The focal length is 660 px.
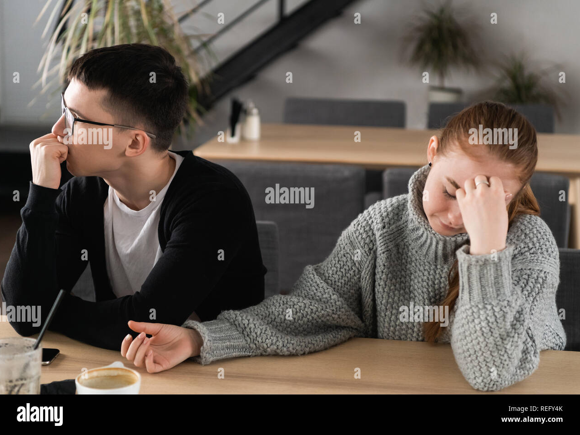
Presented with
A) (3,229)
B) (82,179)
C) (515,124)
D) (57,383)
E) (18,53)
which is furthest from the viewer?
(18,53)

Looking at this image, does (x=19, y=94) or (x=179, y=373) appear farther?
(x=19, y=94)

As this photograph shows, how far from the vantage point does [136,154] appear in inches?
54.7

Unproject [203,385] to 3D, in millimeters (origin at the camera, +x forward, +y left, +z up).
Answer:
(1081, 141, -273)

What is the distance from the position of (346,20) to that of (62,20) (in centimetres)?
278

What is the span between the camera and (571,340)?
1518 millimetres

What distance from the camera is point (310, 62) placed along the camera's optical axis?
18.5 ft

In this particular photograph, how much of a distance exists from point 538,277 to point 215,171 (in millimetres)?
686

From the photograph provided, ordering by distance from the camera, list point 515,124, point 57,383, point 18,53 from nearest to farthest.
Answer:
point 57,383
point 515,124
point 18,53

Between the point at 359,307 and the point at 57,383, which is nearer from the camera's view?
the point at 57,383

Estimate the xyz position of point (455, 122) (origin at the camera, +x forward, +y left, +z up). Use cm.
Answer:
(130, -32, 19)

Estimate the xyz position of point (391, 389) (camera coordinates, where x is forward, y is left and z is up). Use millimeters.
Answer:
(1085, -166, -281)

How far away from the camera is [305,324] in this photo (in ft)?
4.21

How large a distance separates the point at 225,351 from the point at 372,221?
44cm

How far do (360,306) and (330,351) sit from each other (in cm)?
21

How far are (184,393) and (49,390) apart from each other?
205 mm

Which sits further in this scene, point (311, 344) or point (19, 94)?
point (19, 94)

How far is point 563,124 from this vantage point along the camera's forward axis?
5391 mm

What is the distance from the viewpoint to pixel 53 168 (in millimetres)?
1331

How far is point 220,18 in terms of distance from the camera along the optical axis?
214 inches

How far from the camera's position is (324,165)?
2459 mm

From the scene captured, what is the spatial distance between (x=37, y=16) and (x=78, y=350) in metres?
4.59

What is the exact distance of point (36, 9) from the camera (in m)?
5.09
